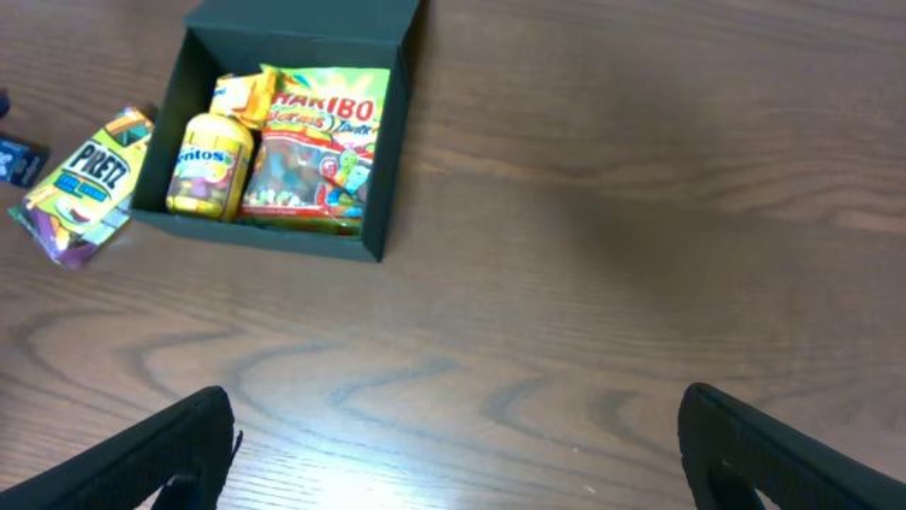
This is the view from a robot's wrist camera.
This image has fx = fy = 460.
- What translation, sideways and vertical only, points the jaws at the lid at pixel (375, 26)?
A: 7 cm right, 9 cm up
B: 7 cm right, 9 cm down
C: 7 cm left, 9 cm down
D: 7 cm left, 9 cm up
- D: 7 cm left, 9 cm up
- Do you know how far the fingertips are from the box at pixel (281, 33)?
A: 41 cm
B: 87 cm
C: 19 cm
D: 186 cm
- A: 41 cm
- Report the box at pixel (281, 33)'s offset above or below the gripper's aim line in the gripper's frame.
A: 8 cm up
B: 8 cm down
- A: 8 cm up
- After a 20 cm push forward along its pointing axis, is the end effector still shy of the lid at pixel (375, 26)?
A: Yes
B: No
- A: Yes
